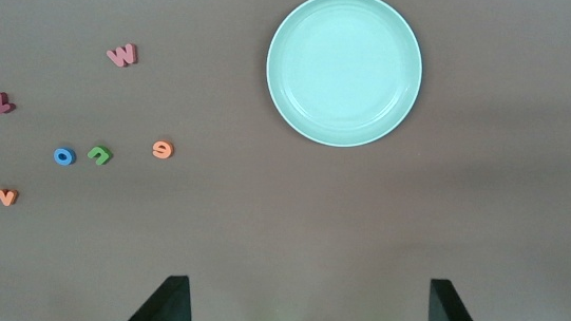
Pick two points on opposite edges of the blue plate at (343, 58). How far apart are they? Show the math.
Actual size ~ 19.7 cm
Opposite edges: (267, 69), (421, 69)
Size in the image = 421 - 267 = 154 px
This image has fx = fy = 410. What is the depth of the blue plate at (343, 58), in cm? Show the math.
Distance from the camera = focal length * actual size / size in the image = 410 * 19.7 / 154 = 52.4 cm
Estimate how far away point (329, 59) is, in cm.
53.7
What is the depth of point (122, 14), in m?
0.52
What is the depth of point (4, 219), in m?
0.61
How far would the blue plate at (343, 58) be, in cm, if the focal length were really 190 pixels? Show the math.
Distance from the camera = focal length * actual size / size in the image = 190 * 19.7 / 154 = 24.3 cm
